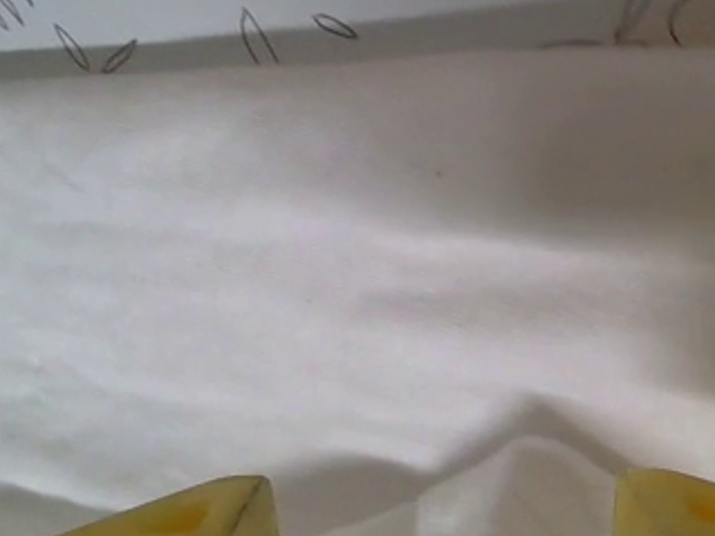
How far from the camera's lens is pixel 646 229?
0.355 ft

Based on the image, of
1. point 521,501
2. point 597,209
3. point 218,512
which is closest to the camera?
point 218,512

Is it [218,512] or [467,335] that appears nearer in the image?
[218,512]

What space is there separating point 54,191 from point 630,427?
10.8 cm

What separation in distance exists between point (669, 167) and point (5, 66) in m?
0.12

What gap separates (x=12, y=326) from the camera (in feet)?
0.60

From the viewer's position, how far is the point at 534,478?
131 millimetres

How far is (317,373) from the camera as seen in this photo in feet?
0.48

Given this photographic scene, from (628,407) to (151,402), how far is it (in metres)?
0.09

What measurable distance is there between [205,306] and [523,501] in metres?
0.06

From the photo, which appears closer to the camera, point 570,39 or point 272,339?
point 570,39

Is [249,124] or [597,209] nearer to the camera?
[597,209]

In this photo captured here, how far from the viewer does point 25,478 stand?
0.660ft

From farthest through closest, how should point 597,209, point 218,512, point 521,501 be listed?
1. point 521,501
2. point 597,209
3. point 218,512

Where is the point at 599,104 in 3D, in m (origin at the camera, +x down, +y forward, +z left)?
(-0.020, 0.105, -0.030)

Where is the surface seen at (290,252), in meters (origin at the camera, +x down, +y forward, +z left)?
(-0.003, 0.140, 0.010)

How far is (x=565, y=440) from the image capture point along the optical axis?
12.6cm

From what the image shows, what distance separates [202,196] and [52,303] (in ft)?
0.16

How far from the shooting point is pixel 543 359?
12.3 cm

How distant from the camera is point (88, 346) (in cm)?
17.4

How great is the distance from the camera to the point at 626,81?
0.10 metres

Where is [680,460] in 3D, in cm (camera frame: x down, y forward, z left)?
(2.6, 11.7, -4.4)

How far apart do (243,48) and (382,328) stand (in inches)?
1.86
